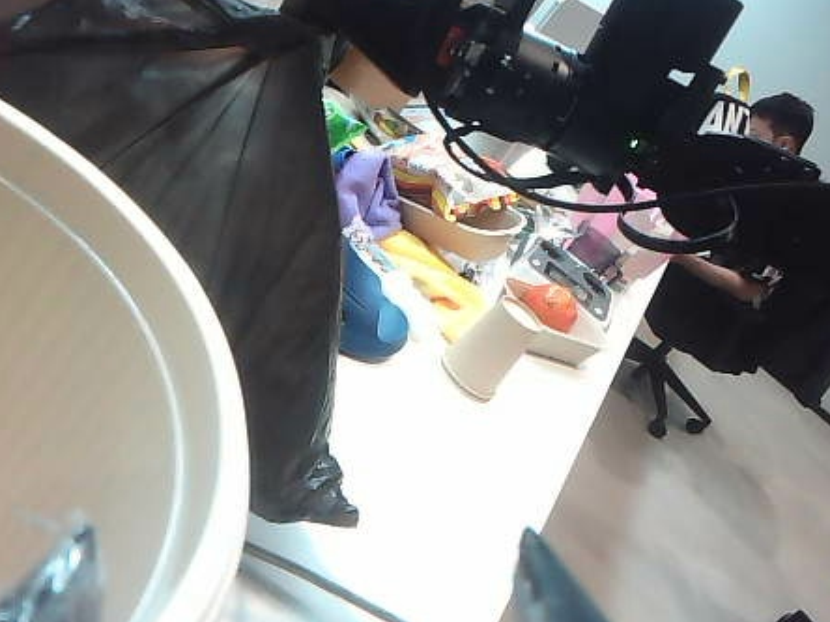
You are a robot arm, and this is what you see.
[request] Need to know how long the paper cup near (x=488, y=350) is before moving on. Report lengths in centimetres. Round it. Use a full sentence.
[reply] Tip to tip, the paper cup near (x=488, y=350) measures about 11 centimetres.
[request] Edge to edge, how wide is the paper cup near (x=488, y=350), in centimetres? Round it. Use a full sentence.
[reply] To grasp the paper cup near (x=488, y=350), the gripper must open about 6 centimetres.
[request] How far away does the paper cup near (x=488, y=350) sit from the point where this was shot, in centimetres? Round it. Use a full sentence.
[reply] From the viewpoint of this photo, the paper cup near (x=488, y=350) is 90 centimetres away.
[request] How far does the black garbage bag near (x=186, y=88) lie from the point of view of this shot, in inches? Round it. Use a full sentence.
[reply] The depth of the black garbage bag near (x=186, y=88) is 18 inches.
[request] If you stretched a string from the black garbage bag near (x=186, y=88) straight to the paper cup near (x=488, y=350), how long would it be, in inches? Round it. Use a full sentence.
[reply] The distance of the black garbage bag near (x=186, y=88) from the paper cup near (x=488, y=350) is about 21 inches.
